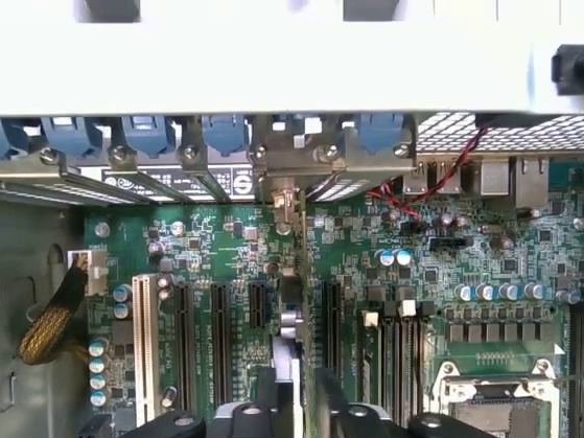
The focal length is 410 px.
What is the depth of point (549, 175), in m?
0.22
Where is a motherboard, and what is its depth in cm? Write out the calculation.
Pixel: (439, 305)
Endpoints: (91, 361), (578, 313)
Span in pixels = √((578 - 91)² + (361 - 313)²) = 489 px
True span ≈ 27.5 cm
Depth = focal length × true span / span in pixels = 410 × 27.5 / 489 = 23.1 cm
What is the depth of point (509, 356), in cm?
23.4
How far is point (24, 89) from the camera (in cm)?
7.5
